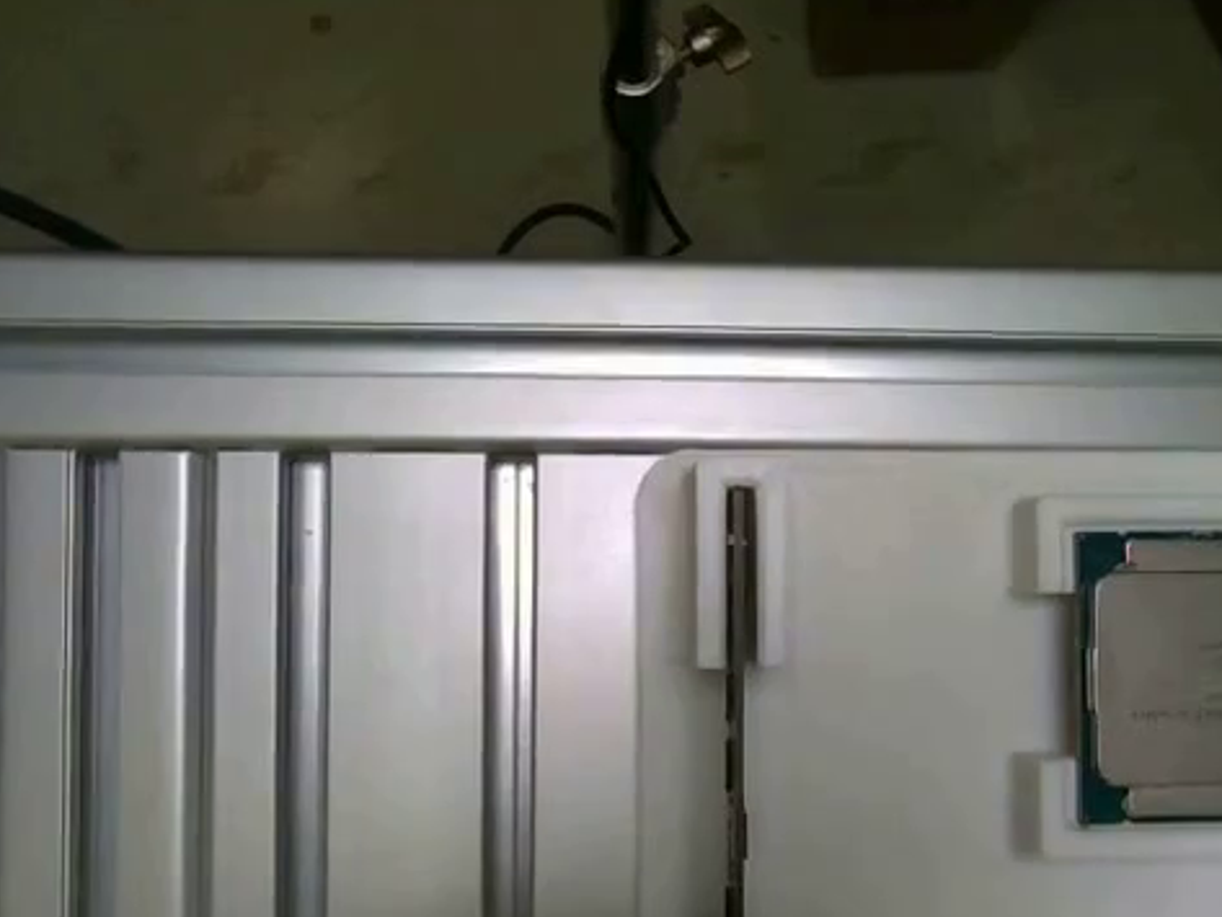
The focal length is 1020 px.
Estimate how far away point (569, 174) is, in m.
1.038
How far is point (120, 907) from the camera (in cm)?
18.8
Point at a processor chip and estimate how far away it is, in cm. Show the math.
Location: (1205, 626)
Edge pixels: (1203, 534), (1205, 816)
Size in pixels = sqrt((1205 - 1203)**2 + (816 - 534)**2) = 282 px
True size ~ 4.9 cm
Depth = focal length * true size / size in pixels = 1020 * 4.9 / 282 = 17.7 cm
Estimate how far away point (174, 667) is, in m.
0.190
